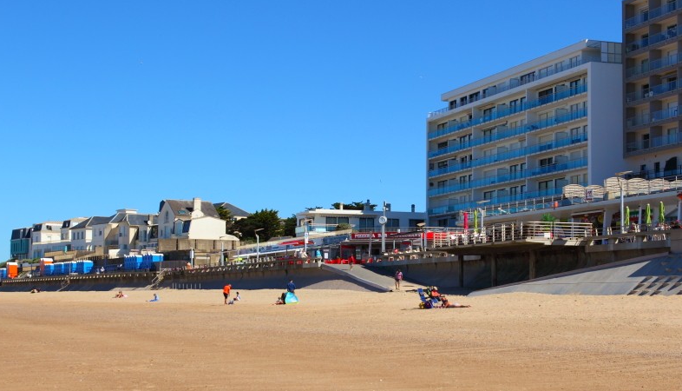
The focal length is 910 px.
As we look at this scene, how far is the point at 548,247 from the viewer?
152ft

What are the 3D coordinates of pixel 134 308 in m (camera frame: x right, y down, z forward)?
(-10.92, 6.00, 48.04)

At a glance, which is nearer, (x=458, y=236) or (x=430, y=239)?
(x=458, y=236)

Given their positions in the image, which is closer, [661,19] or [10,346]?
[10,346]

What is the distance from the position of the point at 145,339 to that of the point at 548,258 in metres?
28.2

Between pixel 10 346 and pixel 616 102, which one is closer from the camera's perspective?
pixel 10 346

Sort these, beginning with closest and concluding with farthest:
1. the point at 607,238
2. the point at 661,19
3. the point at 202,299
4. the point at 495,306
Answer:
1. the point at 495,306
2. the point at 607,238
3. the point at 202,299
4. the point at 661,19

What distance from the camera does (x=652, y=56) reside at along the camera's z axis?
230 feet

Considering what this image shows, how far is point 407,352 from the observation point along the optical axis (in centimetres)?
1965

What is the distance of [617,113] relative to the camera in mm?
74400

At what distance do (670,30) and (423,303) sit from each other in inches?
1740

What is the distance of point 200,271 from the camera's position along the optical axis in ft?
255

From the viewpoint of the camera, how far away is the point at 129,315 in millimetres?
40434

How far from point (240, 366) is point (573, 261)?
32.2 m

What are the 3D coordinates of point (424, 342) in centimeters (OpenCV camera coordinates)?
(201, 352, 2171)

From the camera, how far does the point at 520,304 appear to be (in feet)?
112

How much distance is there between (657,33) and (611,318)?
49.1m

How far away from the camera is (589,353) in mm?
18255

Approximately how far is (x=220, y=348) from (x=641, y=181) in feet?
145

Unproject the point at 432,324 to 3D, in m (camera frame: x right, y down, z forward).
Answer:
(2.77, 3.90, 27.44)

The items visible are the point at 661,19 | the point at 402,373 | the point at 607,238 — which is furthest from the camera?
the point at 661,19

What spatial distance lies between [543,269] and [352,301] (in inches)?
435

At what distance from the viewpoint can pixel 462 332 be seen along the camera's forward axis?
24.2 meters
